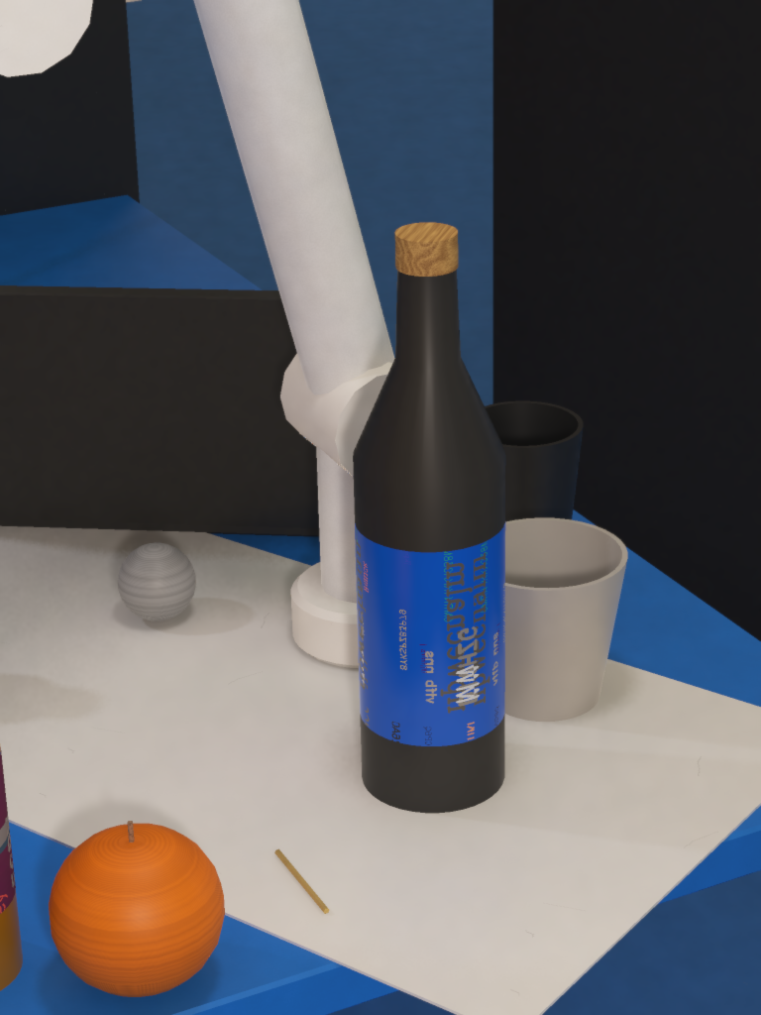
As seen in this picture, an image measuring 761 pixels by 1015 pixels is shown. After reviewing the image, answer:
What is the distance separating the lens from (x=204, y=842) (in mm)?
1155

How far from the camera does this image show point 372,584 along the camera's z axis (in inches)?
44.67

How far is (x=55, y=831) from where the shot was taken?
1.167 meters

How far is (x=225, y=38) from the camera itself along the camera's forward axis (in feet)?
3.779

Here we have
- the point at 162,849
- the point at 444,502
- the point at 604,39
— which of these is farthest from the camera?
the point at 604,39

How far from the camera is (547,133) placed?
280.6 cm

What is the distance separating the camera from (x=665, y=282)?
2.637 meters

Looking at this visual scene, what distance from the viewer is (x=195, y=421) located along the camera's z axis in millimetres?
1410

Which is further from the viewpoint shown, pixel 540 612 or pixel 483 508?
pixel 540 612

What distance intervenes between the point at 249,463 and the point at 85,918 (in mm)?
477

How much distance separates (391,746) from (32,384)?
37.7 cm

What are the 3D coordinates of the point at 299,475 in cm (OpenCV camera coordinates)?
(-5.1, -2.0, 143.7)

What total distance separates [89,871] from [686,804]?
1.085 ft

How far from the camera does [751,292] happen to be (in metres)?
2.485

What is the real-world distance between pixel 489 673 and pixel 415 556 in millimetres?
83

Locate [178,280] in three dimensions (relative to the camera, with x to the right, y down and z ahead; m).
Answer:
(-0.172, -0.194, 1.941)
